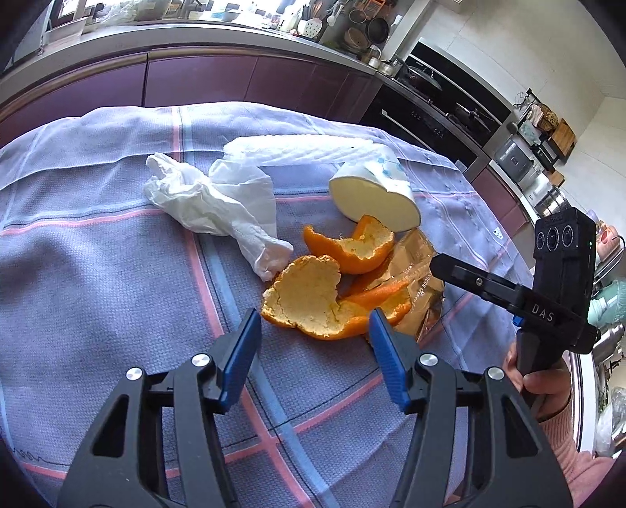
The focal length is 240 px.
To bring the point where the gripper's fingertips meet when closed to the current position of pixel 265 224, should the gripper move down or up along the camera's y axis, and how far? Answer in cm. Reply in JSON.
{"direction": "up", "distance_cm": 5.3}

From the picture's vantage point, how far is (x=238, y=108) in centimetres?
22.8

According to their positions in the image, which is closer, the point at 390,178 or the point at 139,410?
the point at 139,410

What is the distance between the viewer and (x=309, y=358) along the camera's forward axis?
0.408 feet

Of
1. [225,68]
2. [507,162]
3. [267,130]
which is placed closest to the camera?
[267,130]

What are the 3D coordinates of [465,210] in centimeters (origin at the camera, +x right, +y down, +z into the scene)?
(28.1, -8.1, 38.5)

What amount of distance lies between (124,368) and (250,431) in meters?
0.068

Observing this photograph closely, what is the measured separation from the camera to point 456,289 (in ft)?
0.731

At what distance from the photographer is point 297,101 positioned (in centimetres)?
85.4

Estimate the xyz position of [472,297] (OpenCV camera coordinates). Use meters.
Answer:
(0.180, 0.051, 0.231)

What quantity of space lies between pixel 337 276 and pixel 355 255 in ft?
0.059

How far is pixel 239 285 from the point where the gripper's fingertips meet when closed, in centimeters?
4.6

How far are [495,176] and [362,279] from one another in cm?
155.5

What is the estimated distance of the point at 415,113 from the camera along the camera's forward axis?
4.076 ft

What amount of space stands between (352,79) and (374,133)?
1048 millimetres

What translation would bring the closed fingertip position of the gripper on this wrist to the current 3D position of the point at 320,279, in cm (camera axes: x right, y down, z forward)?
(0.3, -2.0, 0.5)

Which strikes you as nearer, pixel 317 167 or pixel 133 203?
pixel 133 203

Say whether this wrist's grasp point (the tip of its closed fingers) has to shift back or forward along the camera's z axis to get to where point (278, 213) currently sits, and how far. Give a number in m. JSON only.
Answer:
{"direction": "forward", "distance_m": 0.048}

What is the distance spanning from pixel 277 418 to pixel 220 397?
5.4cm

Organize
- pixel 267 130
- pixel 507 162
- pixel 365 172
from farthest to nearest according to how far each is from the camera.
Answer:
pixel 507 162, pixel 267 130, pixel 365 172

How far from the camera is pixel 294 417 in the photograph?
3.96 inches

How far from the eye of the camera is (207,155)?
0.178 m

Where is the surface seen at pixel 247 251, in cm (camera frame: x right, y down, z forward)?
(-4.0, -0.1, 13.5)

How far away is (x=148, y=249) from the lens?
0.383 feet

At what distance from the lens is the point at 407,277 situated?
0.170 meters

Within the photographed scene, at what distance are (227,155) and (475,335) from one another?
0.280 metres

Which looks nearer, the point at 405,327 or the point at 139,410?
the point at 139,410
